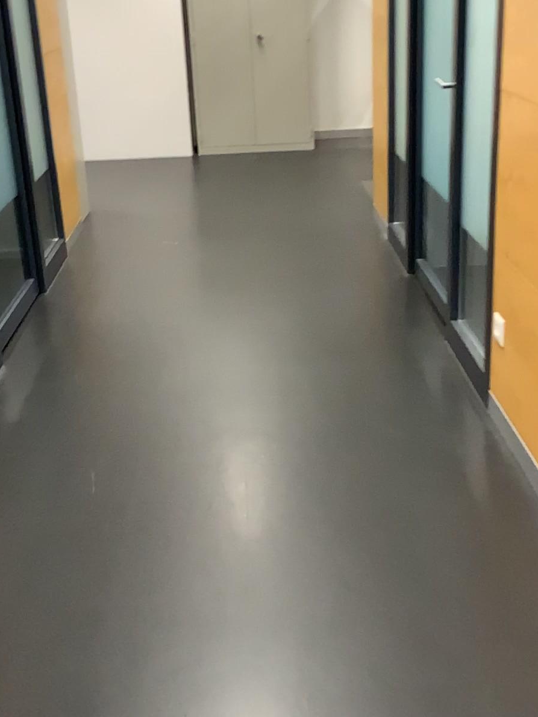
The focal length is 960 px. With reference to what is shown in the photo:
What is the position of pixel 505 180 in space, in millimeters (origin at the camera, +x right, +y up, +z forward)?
(719, 540, 2874)

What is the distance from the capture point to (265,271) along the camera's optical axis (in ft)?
15.7

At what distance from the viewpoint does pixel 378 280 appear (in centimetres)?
462

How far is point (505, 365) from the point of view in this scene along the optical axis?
119 inches

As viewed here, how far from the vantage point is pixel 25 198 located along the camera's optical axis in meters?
4.47

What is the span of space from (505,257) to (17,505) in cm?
164

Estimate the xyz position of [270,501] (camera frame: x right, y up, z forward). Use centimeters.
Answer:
(0, -41, 280)

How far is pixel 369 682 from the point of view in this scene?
2.10 meters

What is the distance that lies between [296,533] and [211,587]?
32 cm

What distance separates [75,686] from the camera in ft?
6.94

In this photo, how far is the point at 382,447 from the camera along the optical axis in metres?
3.08

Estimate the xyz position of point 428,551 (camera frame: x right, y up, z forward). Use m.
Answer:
(0.42, -0.50, 2.54)

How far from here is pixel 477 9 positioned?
3215mm

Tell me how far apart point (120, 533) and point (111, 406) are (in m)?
0.84

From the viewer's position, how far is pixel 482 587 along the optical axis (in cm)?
238
